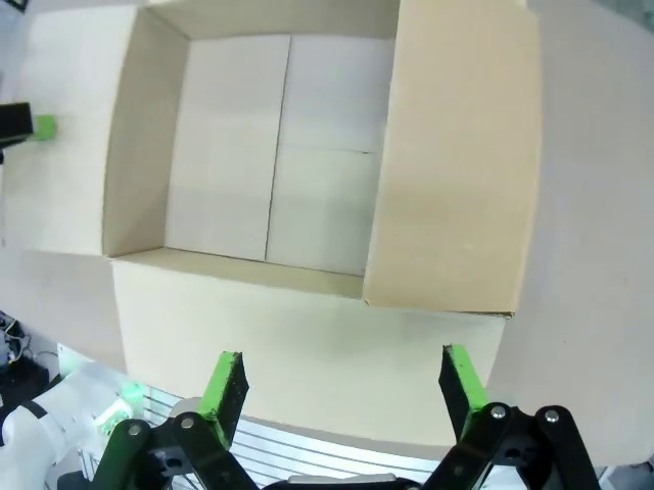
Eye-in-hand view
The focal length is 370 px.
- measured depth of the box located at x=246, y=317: 29.5 cm
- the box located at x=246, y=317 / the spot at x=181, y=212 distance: 17.1 cm
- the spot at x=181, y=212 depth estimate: 39.4 cm
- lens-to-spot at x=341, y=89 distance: 35.2 cm
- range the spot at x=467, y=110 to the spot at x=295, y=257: 22.6 cm
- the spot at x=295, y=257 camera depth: 38.0 cm
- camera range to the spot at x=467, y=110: 21.8 cm
